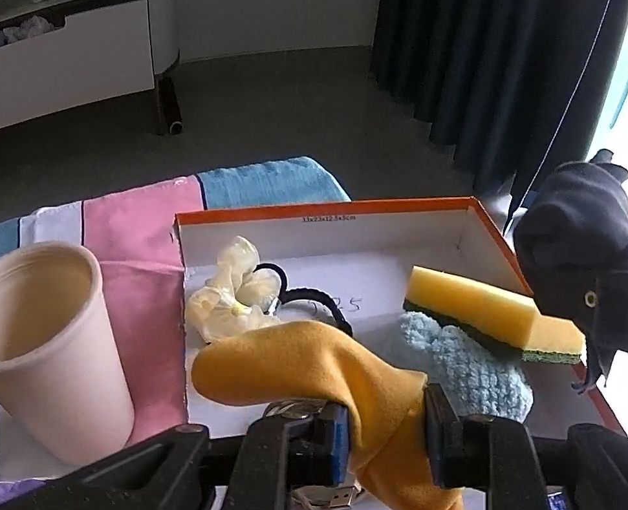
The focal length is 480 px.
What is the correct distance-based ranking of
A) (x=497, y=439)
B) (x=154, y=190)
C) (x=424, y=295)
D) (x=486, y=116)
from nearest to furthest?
(x=497, y=439) → (x=424, y=295) → (x=154, y=190) → (x=486, y=116)

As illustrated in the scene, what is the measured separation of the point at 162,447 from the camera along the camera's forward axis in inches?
3.51

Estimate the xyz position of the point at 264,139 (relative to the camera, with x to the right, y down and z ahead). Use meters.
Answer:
(-0.131, -0.296, 1.219)

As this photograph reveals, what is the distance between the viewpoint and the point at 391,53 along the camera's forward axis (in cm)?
136.4

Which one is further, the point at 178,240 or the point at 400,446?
the point at 178,240

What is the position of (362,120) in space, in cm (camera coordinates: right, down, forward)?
(12.6, -37.3, 130.5)

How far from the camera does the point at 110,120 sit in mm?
1299

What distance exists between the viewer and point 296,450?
0.096m

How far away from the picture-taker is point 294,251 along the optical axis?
0.350 m

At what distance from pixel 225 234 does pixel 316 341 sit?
0.212 meters

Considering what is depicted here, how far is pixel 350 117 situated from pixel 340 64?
1.117 feet

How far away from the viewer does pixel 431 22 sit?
1.198 m

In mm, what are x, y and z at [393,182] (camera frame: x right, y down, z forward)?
(179, -167, 1095)

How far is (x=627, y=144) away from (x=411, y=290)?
151.5 centimetres

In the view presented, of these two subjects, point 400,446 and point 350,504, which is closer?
point 400,446

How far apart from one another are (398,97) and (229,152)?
21.02 inches

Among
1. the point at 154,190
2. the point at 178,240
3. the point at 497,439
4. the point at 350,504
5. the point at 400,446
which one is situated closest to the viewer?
the point at 497,439

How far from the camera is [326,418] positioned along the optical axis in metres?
0.109

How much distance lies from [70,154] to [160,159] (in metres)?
0.286

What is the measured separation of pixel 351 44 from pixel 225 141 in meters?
0.658

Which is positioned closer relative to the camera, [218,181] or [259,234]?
[259,234]

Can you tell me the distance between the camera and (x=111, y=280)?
0.340 metres

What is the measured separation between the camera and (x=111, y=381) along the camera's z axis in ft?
0.732
